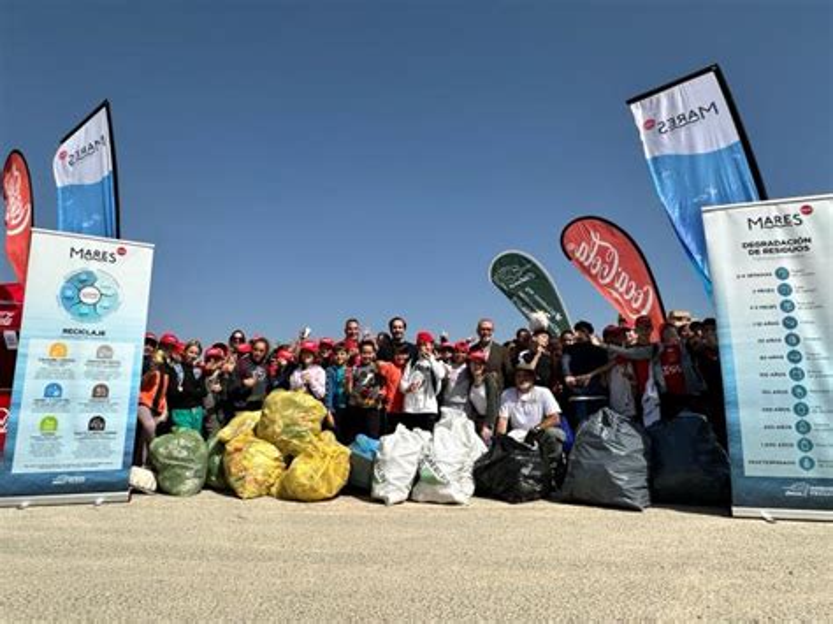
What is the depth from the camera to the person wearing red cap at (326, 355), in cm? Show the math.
Edges: (327, 338), (323, 368)
Actual size across the view ~ 35.5 cm
Apparent size = sqrt((327 - 323)**2 + (368 - 338)**2) = 30 px
Focal length ~ 590 px
Depth = focal length * actual size / apparent size = 590 * 35.5 / 30 = 698.2 cm
